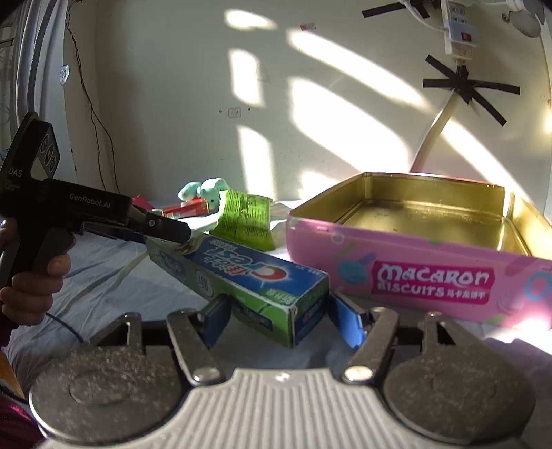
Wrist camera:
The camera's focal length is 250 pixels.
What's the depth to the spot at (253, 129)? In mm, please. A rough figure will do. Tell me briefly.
Estimated at 550 mm.
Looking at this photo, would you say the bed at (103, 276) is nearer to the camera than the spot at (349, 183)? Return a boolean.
true
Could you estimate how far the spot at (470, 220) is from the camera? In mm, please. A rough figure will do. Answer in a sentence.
It's 371 mm away.
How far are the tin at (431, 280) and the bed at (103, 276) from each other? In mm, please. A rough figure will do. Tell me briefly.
Best guess: 430 mm.
